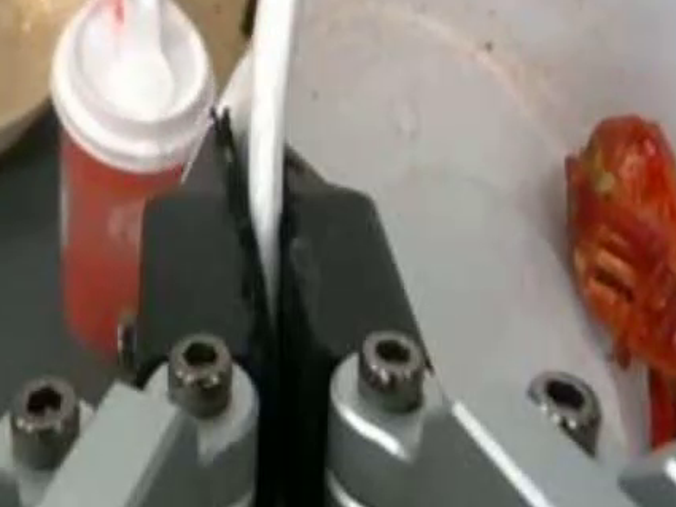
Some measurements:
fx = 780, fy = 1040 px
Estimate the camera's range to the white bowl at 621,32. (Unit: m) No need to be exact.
Around 0.23 m.

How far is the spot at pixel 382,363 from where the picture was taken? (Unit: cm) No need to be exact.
Around 9 cm.

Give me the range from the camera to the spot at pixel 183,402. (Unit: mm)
Around 88 mm.

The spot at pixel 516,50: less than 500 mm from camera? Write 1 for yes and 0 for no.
1

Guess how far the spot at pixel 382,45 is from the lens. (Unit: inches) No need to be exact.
Around 8 in.

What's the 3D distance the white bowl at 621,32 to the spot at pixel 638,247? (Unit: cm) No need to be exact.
Around 5 cm.

